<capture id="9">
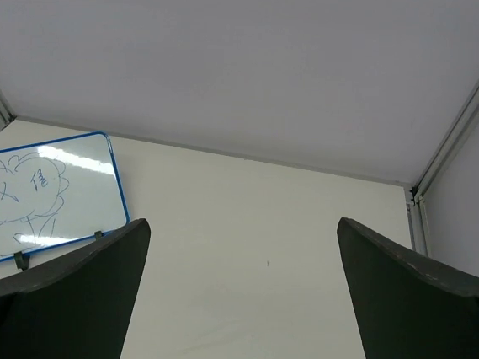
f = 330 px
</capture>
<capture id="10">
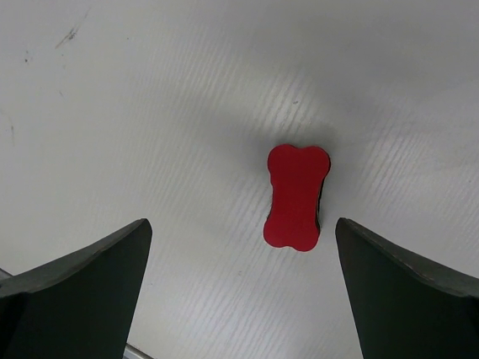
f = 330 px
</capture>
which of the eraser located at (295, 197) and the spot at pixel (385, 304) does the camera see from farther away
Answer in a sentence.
The eraser located at (295, 197) is the farther one.
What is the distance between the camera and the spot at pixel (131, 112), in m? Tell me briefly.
0.253 m.
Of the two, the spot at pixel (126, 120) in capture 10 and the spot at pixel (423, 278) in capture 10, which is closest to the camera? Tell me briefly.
The spot at pixel (423, 278) in capture 10, I think.
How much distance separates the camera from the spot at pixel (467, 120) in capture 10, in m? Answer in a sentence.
I'd say 0.202 m.
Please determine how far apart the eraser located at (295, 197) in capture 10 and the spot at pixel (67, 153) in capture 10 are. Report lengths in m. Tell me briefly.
Best guess: 0.192 m.
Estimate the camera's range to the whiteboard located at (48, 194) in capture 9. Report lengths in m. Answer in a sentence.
It's roughly 0.662 m from the lens.
